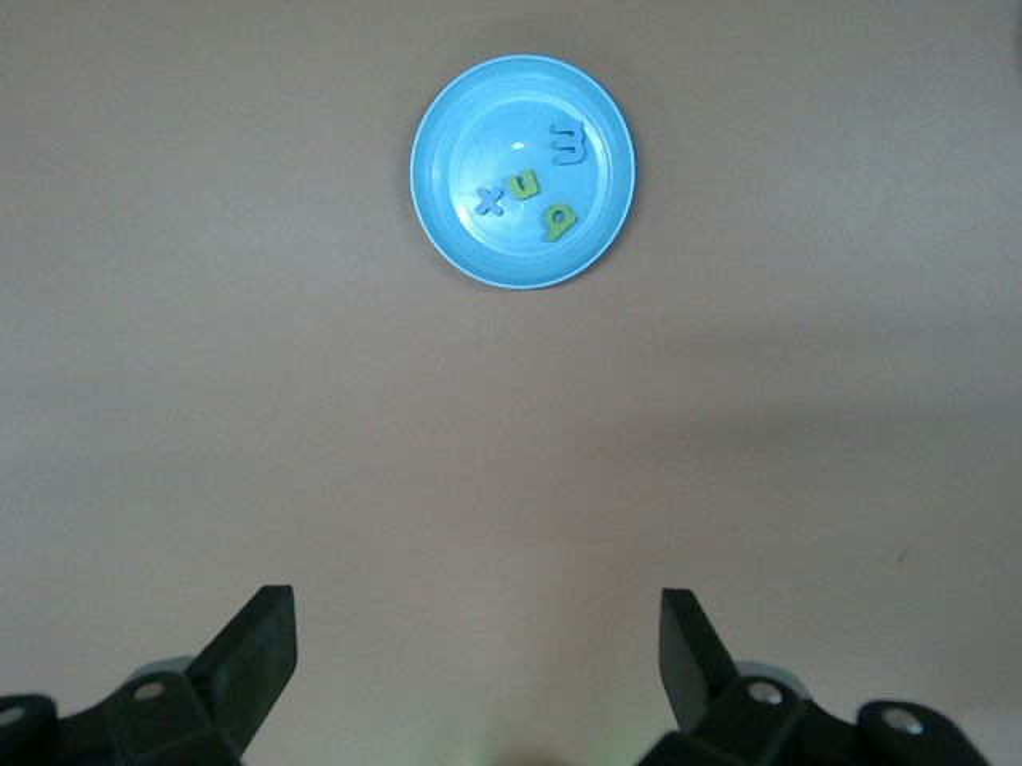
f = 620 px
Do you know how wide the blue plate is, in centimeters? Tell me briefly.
Probably around 20.1 cm.
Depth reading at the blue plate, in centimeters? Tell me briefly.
The camera is 57.3 cm from the blue plate.
